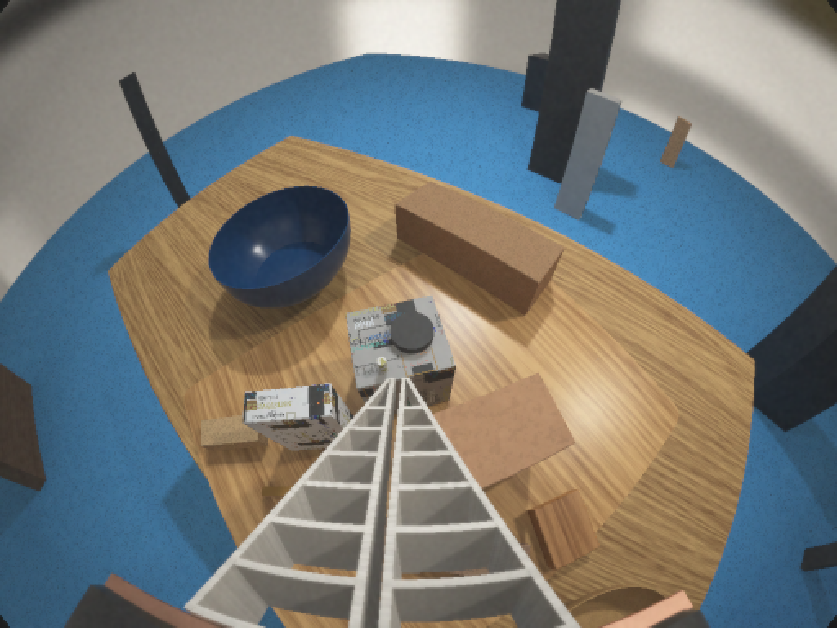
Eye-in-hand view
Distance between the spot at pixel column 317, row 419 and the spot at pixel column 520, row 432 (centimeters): 12.5
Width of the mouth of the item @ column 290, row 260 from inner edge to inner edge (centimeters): 16.5
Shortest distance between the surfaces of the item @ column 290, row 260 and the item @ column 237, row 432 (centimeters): 10.6
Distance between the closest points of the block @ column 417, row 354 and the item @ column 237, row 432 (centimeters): 10.4
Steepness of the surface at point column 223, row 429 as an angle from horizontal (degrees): 0
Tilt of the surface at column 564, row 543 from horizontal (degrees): 0
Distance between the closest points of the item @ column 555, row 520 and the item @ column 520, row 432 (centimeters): 3.6
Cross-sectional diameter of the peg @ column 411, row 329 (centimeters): 3.2
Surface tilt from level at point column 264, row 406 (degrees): 0
